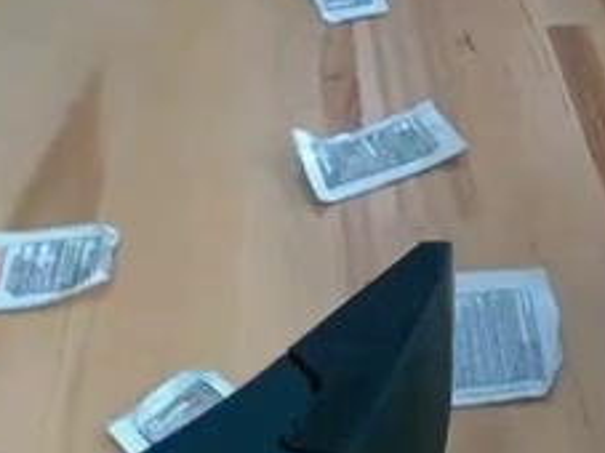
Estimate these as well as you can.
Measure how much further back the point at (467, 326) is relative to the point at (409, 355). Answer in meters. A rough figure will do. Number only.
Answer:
0.20
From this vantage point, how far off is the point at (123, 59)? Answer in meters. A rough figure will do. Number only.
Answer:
0.38
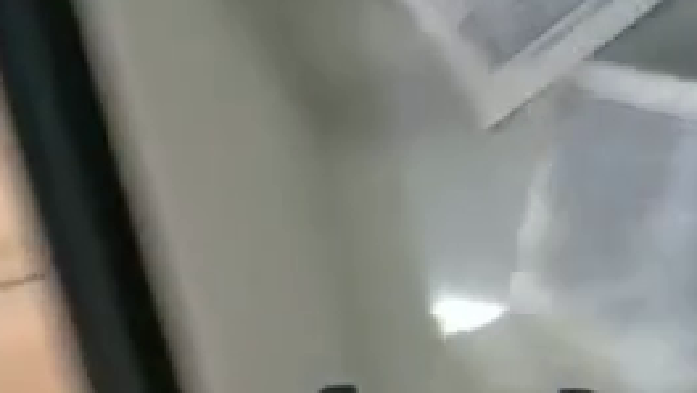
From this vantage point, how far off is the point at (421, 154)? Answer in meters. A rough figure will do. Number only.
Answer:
0.18
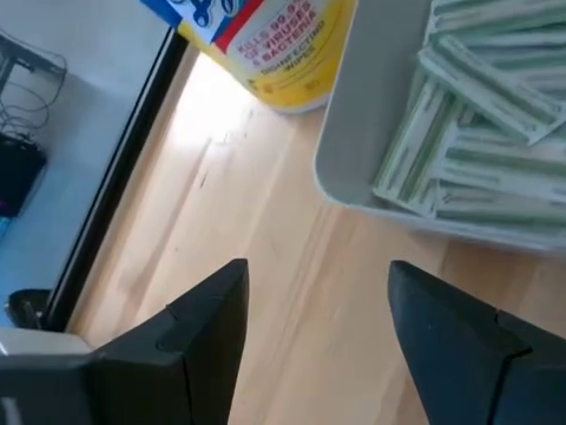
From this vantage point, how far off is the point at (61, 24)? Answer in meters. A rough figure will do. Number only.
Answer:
2.79
